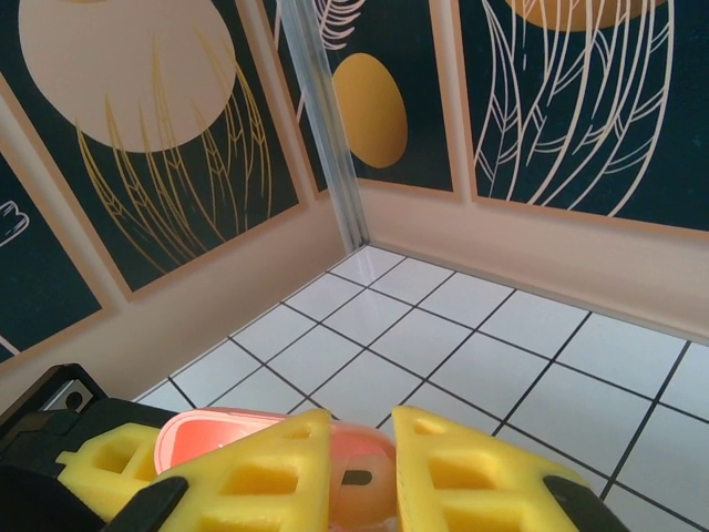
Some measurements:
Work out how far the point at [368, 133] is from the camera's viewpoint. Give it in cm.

71.9 centimeters.

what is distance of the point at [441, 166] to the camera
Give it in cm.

64.0 centimeters.

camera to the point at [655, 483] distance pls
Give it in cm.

35.0 centimeters.

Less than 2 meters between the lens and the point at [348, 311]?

Yes.

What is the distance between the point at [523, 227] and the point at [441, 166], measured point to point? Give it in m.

0.147 meters.

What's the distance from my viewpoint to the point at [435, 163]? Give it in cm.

64.7 centimeters.

